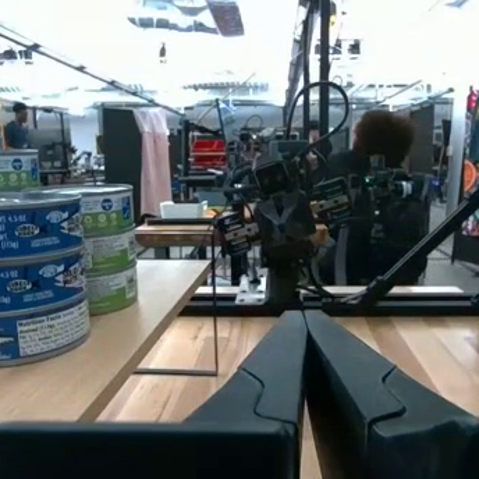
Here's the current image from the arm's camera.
Query: Would the blue tuna tin located at (2, 224) remain out ahead of the end effector after it moves 0.2 metres forward?
Result: Nope.
Query: State the lateral offset of the blue tuna tin located at (2, 224) with respect to the gripper tips. Use m. Count left as positive.
Result: +0.156
